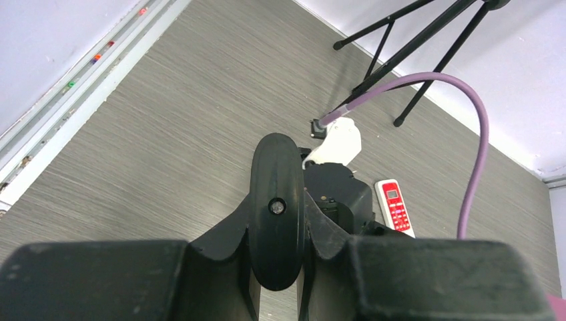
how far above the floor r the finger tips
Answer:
30.3 cm
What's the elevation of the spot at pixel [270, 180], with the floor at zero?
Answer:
36.6 cm
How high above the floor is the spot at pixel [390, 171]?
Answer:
0.0 cm
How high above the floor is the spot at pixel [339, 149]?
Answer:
17.5 cm
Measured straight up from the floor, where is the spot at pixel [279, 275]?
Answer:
35.8 cm
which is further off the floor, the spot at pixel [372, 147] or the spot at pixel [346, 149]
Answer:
the spot at pixel [346, 149]
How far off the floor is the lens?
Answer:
43.8 cm
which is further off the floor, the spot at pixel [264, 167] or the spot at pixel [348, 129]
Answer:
the spot at pixel [264, 167]
